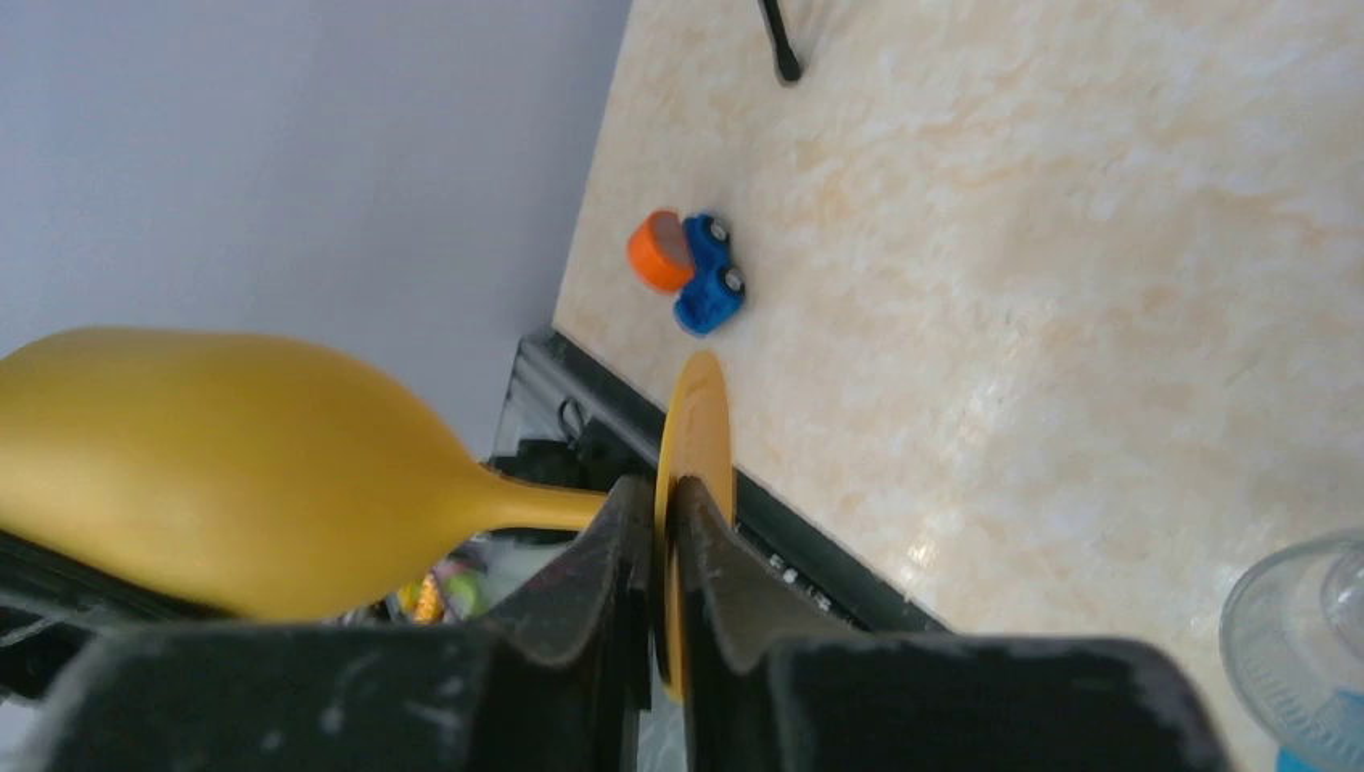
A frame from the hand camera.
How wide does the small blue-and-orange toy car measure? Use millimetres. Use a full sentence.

Edge to edge, the small blue-and-orange toy car spans 99 mm.

